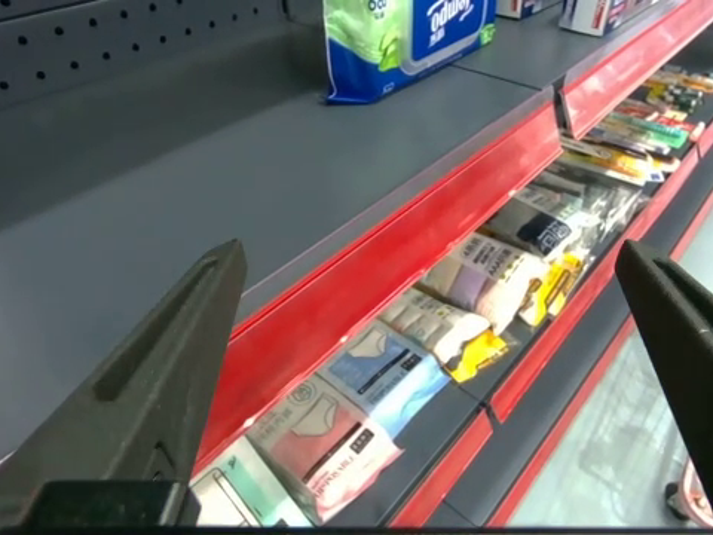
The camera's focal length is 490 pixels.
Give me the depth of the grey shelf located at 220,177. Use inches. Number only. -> 11.5
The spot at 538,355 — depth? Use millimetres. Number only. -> 702
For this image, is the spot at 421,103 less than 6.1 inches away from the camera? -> no
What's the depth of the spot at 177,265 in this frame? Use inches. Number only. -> 9.3
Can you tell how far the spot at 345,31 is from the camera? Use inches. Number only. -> 12.5
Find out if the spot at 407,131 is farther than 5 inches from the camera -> yes
